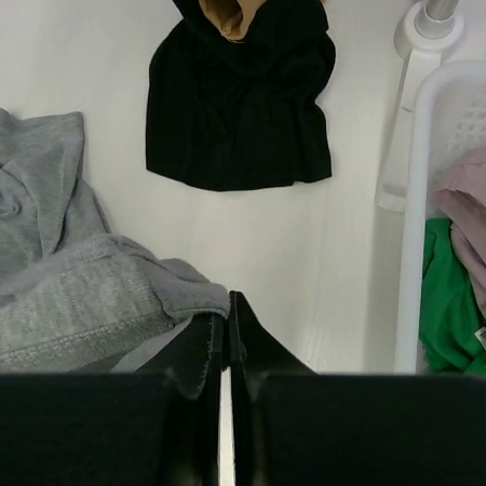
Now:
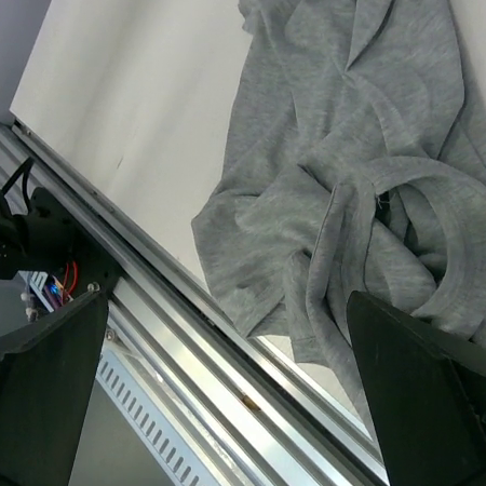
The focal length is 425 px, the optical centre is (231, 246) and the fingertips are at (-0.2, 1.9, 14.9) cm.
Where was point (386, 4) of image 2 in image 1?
[59, 223]
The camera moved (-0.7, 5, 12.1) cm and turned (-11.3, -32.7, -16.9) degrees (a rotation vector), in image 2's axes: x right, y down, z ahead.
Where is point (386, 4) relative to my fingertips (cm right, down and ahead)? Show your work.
Match in image 1: (59, 223)
Lens distortion: small
Corrected for the turn = (59, 223) rotated by (11.3, 32.7, 16.9) degrees = (334, 126)
Shift in y = 126 − 4 = 122 px
Pixels from centre = 126 − 246 = -120 px
Depth = (focal length × move down − pixels from centre × move ahead) ÷ shift = (425 × 5 − (-120) × 12.1) ÷ 122 = (2125 − (-1452)) ÷ 122 = 3577 ÷ 122 = 29.3 cm
Right of the camera ≈ 10.8 cm
Down from the camera ≈ -16.9 cm
Offset = (right, down, depth) − fingertips = (10.8, -16.9, 29.3) − (-0.2, 1.9, 14.9) = (11.0, -18.8, 14.4) cm
Would closing now pinch that exact spot? no
